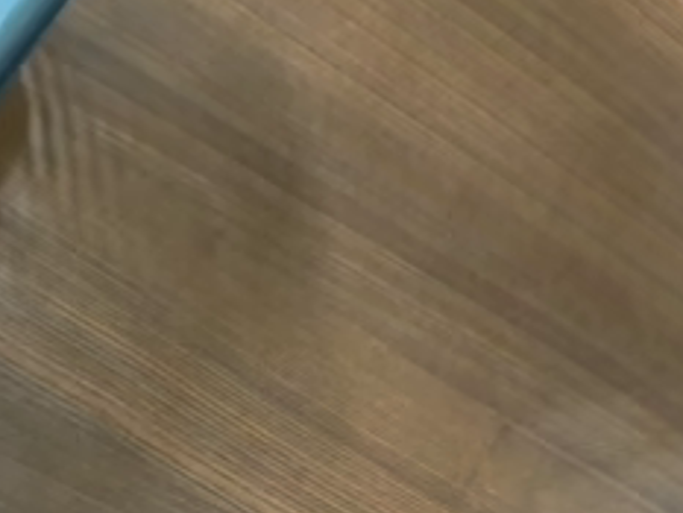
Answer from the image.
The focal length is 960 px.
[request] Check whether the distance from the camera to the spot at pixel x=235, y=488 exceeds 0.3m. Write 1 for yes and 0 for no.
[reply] 1
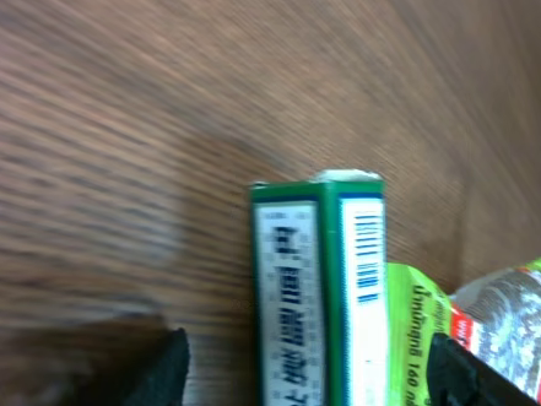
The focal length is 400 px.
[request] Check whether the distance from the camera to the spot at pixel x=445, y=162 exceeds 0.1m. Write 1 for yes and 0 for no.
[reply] 1
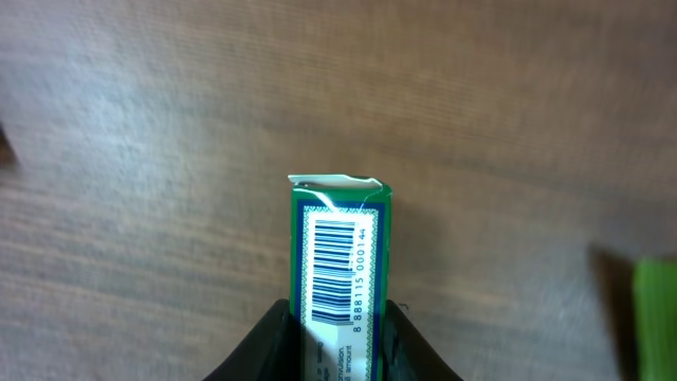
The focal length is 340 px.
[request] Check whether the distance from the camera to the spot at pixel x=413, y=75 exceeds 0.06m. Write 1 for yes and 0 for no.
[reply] 1
